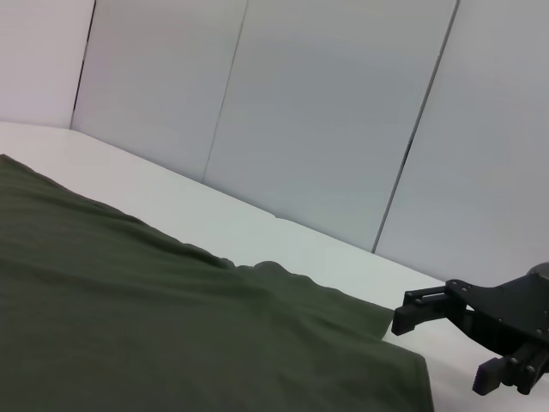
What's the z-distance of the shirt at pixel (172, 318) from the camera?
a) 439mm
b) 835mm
a
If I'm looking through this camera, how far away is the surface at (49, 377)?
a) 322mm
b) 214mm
a
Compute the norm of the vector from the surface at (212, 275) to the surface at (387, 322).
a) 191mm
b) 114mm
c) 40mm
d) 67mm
a
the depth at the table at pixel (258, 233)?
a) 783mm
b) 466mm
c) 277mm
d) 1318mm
a
